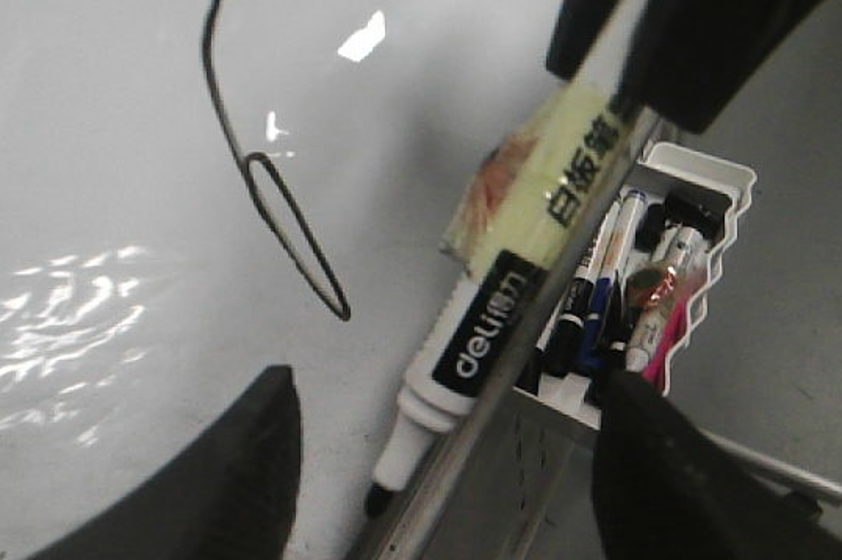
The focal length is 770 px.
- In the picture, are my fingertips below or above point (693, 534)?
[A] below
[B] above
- B
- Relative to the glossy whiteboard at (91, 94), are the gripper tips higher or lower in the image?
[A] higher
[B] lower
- B
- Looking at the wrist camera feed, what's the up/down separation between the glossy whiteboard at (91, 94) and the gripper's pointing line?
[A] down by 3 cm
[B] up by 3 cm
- B
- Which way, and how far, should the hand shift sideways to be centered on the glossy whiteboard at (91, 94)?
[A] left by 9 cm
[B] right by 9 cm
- A
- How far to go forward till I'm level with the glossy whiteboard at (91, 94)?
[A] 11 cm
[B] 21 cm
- A
